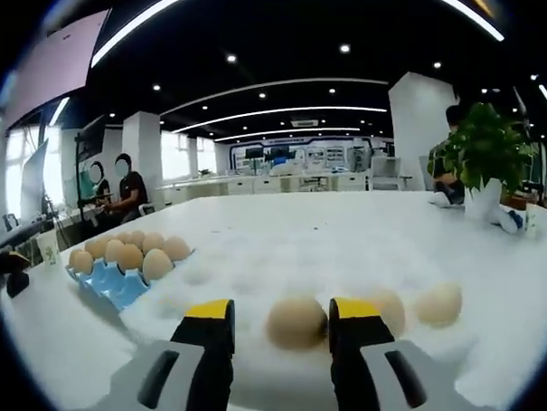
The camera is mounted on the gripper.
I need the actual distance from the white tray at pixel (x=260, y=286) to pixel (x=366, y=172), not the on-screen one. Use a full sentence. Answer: Between the white tray at pixel (x=260, y=286) and pixel (x=366, y=172), the distance is 3019 mm.
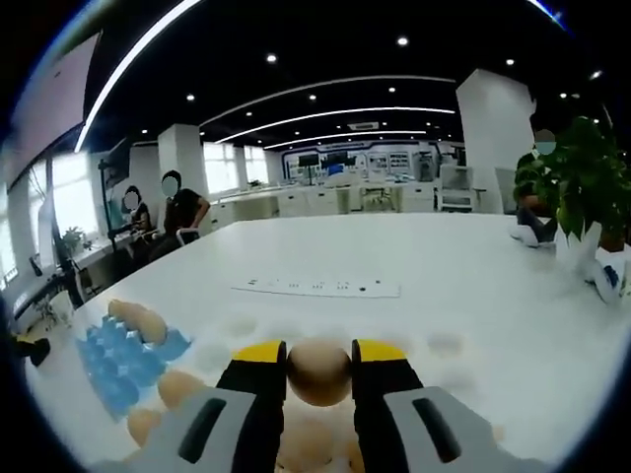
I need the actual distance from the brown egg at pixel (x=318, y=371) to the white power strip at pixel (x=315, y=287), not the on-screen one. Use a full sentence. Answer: Between the brown egg at pixel (x=318, y=371) and the white power strip at pixel (x=315, y=287), the distance is 255 mm.
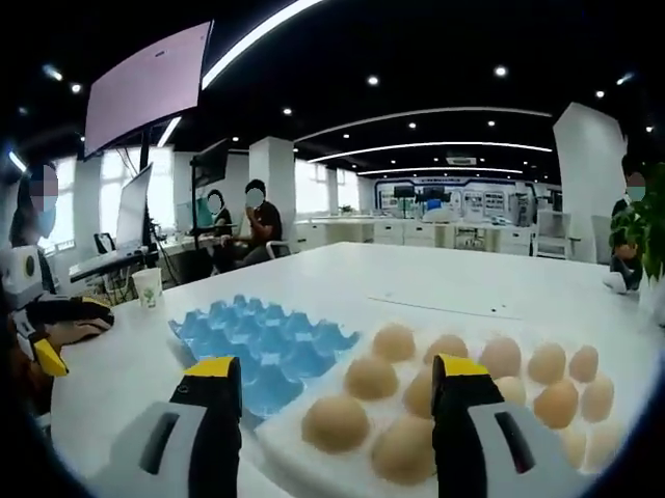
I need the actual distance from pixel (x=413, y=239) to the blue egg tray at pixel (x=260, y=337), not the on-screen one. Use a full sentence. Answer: Between pixel (x=413, y=239) and the blue egg tray at pixel (x=260, y=337), the distance is 2505 mm.
